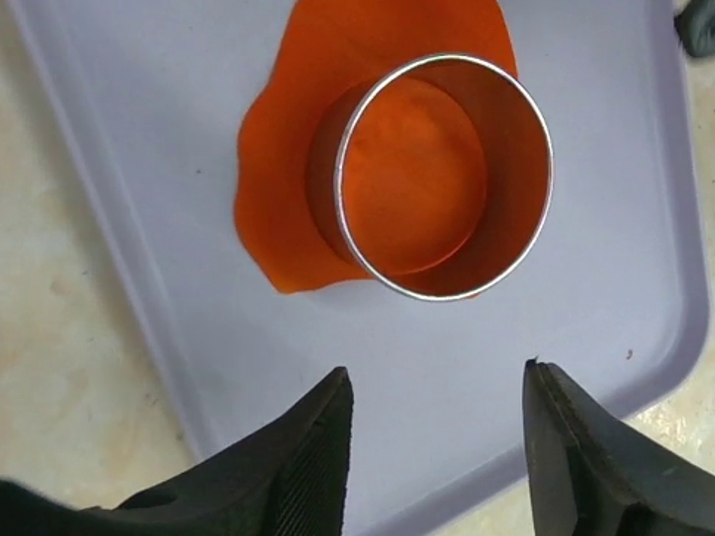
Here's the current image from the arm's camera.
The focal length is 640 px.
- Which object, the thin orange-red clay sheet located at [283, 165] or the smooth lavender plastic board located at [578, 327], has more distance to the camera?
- That's the smooth lavender plastic board.
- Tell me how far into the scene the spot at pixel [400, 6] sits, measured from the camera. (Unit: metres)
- I'd estimate 0.209 m.
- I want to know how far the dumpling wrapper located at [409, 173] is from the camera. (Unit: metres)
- That's 0.216 m.
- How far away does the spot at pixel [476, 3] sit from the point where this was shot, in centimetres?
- The spot at pixel [476, 3] sits about 22.0 cm away.
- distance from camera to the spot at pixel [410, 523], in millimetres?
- Roughly 232 mm from the viewpoint.
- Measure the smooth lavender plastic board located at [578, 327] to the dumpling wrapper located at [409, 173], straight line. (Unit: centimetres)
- Best guess: 10.1 cm.
